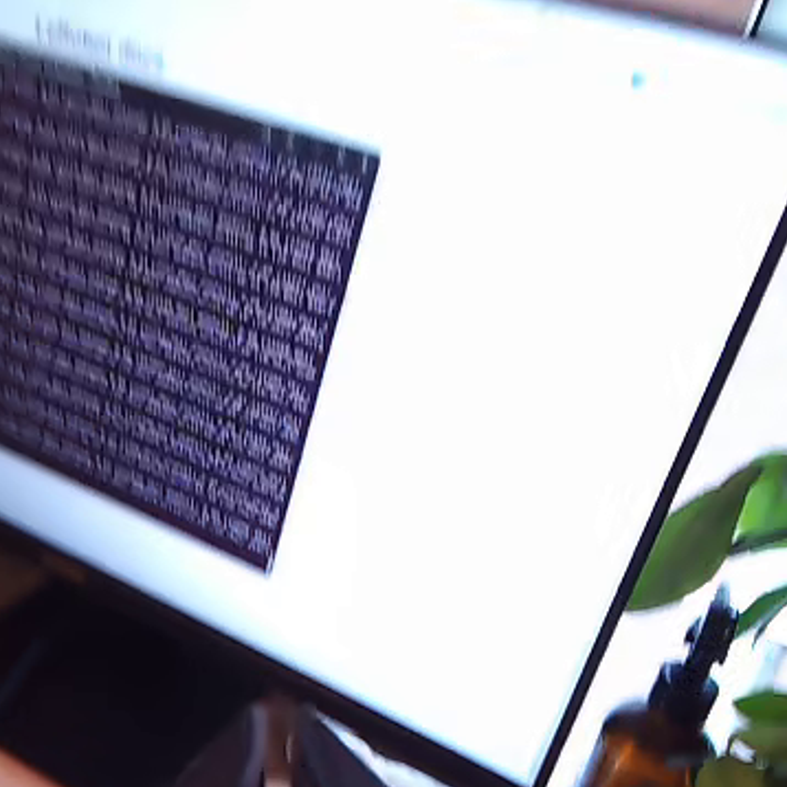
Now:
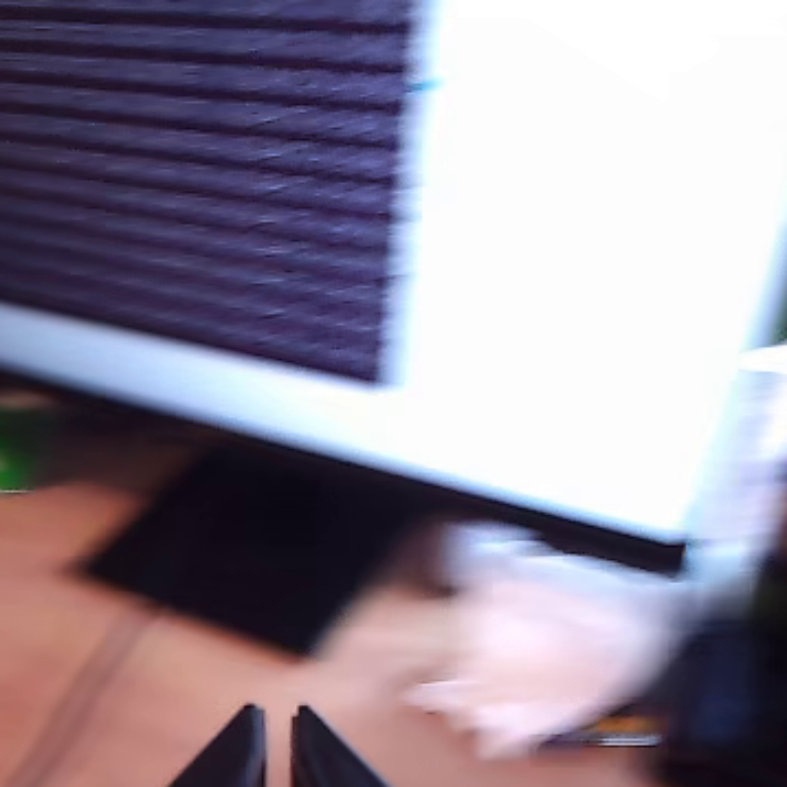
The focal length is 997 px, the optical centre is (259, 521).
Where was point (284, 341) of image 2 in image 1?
[176, 502]
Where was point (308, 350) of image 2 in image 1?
[199, 517]
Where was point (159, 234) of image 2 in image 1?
[70, 367]
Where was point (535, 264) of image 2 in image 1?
[439, 491]
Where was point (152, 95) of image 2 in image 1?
[94, 235]
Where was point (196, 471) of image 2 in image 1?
[49, 597]
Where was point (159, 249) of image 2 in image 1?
[66, 381]
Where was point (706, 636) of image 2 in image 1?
out of view
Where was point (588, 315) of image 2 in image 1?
[480, 550]
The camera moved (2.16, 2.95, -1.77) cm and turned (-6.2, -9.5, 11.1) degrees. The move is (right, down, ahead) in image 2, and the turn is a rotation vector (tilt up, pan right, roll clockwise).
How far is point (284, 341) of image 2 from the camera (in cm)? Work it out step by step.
In image 1: (176, 502)
Lens distortion: small
With the camera's turn undone = (176, 502) rotated by (6.2, 9.5, -11.1) degrees = (328, 394)
Shift in y = 394 − 341 = 53 px
Pixels from centre = 394 − 521 = -127 px
Depth = (focal length × move down − pixels from centre × move ahead) / shift = (997 × 2.95 − (-127) × (-1.77)) / 53 = (2941.15 − 224.79) / 53 = 2716.36 / 53 = 51.3 cm
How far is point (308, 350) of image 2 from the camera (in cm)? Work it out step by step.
In image 1: (199, 517)
Lens distortion: small
With the camera's turn undone = (199, 517) rotated by (6.2, 9.5, -11.1) degrees = (354, 405)
Shift in y = 405 − 350 = 55 px
Pixels from centre = 405 − 521 = -116 px
Depth = (focal length × move down − pixels from centre × move ahead) / shift = (997 × 2.95 − (-116) × (-1.77)) / 55 = (2941.15 − 205.32) / 55 = 2735.83 / 55 = 49.7 cm
